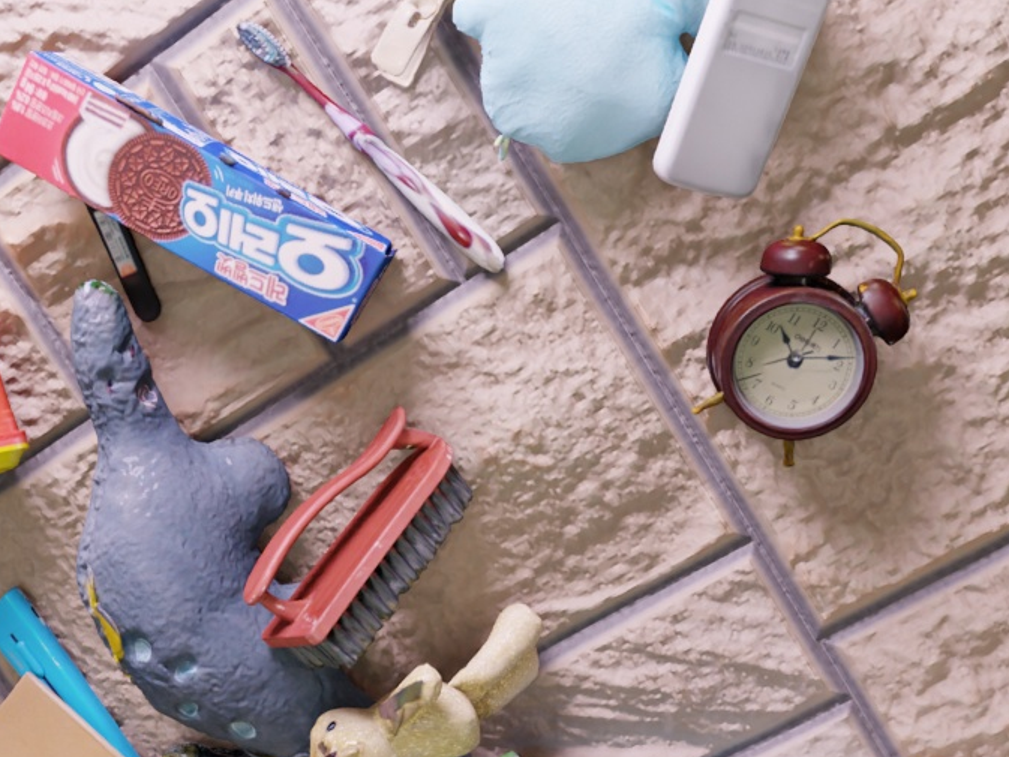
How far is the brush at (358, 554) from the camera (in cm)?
72.9
